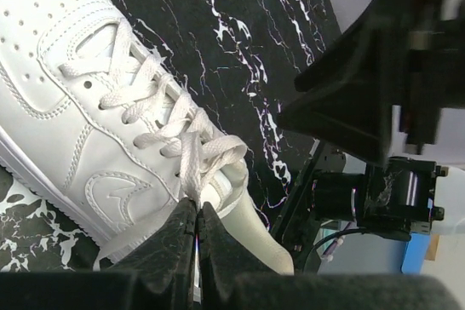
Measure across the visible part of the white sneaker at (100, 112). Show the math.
Actual span ≈ 10.7 cm
Edges: (24, 182), (158, 59)
Apparent span = √((158 - 24)² + (182 - 59)²) = 182 px
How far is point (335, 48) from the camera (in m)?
0.252
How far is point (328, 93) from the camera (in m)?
0.219
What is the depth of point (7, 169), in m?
0.216
